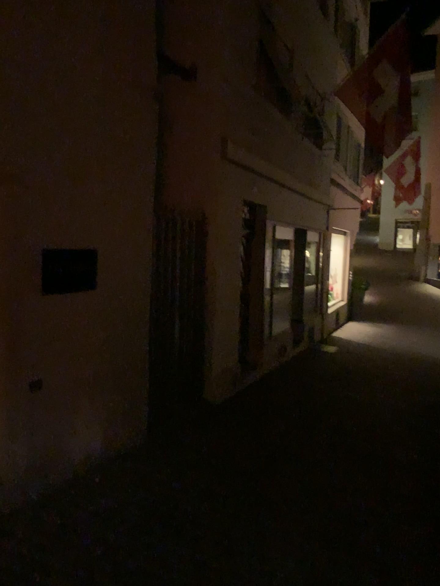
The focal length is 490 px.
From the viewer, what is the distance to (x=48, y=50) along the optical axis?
118 inches

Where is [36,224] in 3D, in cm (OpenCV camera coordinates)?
(-116, -40, 309)

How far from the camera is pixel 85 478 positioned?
11.4 feet

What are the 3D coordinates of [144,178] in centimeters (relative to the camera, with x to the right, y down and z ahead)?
(-62, -90, 404)

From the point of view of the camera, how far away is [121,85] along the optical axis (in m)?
3.70

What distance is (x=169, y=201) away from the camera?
4594mm

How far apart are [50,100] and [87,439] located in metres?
2.43

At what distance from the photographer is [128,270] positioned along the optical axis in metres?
3.99

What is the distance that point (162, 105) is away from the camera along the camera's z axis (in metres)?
4.19

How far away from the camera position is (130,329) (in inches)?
161

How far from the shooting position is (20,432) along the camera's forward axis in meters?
3.13

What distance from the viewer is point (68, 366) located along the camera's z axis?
3477 mm

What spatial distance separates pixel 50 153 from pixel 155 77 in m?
1.37

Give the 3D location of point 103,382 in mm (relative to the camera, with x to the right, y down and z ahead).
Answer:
(-914, 755, 3834)

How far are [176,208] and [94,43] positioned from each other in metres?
1.69
